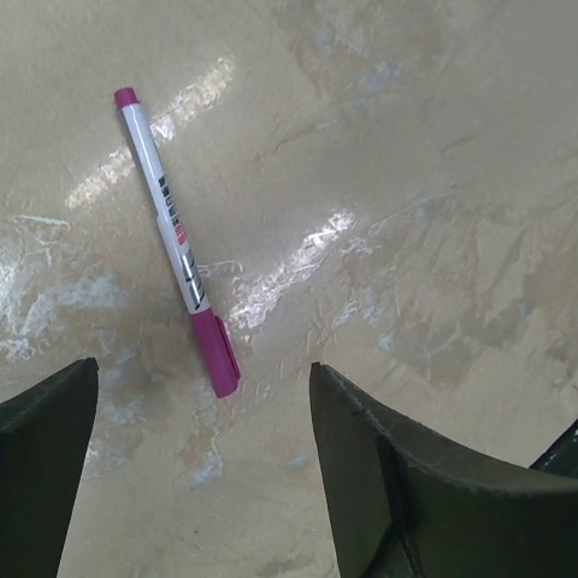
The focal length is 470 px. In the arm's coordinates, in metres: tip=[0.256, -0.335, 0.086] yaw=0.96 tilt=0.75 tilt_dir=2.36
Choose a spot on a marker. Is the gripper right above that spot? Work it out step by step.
Marker: pixel (212, 337)
Going straight down, the gripper lands at: (185, 329)
Offset right in the picture ≈ 0.011 m
Offset up in the picture ≈ -0.003 m
Picture right, in the arm's axes = (cos(yaw), sin(yaw)) = (cos(0.96), sin(0.96)) = (0.574, 0.819)
Picture up, in the arm's axes = (-sin(yaw), cos(yaw)) = (-0.819, 0.574)
Move = offset right · picture right + offset up · picture up = 0.011 · (0.574, 0.819) + (-0.003) · (-0.819, 0.574) = (0.009, 0.007) m
Goal = tip + move = (0.256, -0.335) + (0.009, 0.007) = (0.265, -0.328) m
Distance to move = √(0.009² + 0.007²) = 0.011 m
Lined up (within 0.02 m)? 0.011 < 0.02, so yes
